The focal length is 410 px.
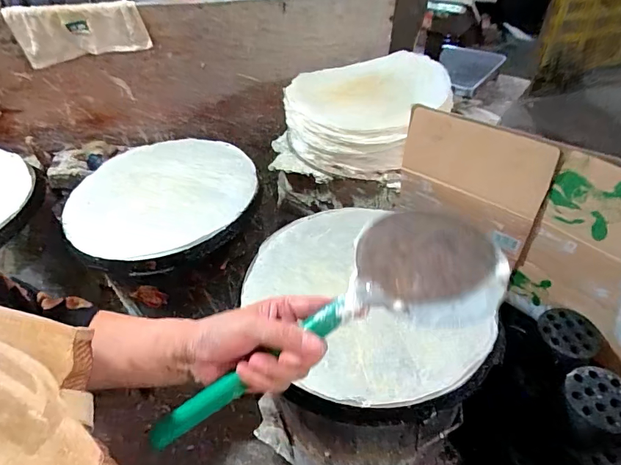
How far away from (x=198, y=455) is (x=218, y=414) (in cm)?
12.1

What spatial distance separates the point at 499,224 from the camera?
2.470 feet

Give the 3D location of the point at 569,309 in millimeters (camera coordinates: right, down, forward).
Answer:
(469, 139, 738)

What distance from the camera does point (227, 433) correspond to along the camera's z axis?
119.5 cm

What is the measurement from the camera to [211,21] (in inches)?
40.90

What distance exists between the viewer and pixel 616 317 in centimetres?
66.5

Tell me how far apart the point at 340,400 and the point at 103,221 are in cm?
54.7

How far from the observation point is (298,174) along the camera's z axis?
96.0 centimetres

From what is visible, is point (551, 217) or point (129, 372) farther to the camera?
point (551, 217)

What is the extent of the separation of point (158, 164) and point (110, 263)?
0.865ft

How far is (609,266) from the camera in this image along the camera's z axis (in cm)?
64.5

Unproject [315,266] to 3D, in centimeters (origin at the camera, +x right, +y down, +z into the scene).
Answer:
(0.8, 5.6, 66.5)

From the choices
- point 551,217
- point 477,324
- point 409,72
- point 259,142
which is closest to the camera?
point 477,324

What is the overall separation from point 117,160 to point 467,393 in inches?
31.98

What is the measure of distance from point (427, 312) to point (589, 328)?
0.365 m

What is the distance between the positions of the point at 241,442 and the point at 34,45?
119.5 centimetres

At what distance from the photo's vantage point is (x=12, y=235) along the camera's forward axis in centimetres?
83.8

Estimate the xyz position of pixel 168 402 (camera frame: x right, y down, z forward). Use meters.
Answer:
(-0.431, 0.516, 1.241)

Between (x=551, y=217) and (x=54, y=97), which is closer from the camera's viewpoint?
(x=551, y=217)

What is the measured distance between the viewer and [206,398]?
0.333 meters

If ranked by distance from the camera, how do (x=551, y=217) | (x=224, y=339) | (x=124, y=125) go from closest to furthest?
1. (x=224, y=339)
2. (x=551, y=217)
3. (x=124, y=125)

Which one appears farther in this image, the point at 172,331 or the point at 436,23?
the point at 436,23

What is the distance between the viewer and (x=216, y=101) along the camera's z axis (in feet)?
4.198
